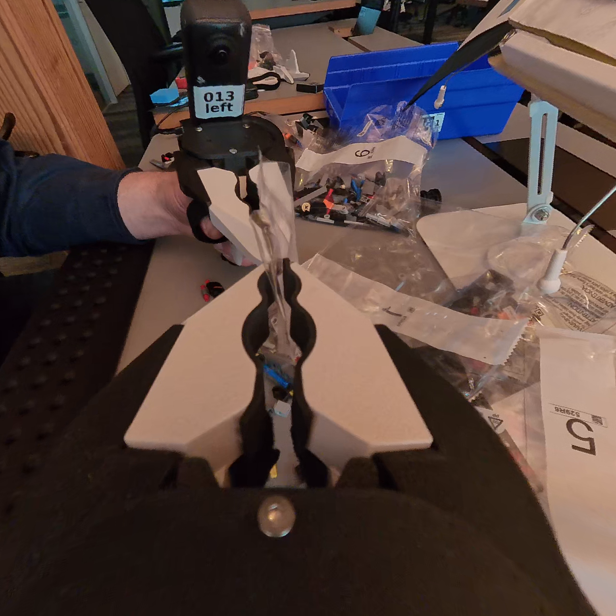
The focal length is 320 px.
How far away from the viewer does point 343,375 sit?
8.1cm

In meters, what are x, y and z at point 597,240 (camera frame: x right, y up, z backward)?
(0.310, 0.075, -0.372)

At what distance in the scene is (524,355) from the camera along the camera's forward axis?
24.6 centimetres

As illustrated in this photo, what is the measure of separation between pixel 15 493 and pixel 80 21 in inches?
188.98

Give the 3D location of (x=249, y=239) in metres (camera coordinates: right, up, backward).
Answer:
(-0.038, 0.044, -0.197)

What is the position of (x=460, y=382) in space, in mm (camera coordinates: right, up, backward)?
(99, -48, -224)

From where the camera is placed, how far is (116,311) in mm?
299

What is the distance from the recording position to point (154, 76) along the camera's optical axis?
3.771 feet

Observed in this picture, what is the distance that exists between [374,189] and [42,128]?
63.2 cm

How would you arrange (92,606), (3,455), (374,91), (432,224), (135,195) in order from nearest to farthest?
(92,606), (3,455), (135,195), (432,224), (374,91)

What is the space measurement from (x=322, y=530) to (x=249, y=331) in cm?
5.5

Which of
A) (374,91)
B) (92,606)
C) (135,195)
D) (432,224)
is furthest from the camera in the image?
(374,91)

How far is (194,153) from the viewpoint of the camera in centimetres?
23.0

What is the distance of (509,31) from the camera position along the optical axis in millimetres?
271

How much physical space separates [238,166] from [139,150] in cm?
287.9

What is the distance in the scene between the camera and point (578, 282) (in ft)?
0.926

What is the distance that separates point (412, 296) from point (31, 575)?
12.25 inches

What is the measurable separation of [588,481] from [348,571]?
0.208m

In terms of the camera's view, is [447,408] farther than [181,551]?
Yes

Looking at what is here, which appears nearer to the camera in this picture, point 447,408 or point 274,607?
point 274,607

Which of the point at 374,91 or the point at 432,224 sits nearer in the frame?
the point at 432,224

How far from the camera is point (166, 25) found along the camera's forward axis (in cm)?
434.6

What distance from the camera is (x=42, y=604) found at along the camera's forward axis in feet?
0.130
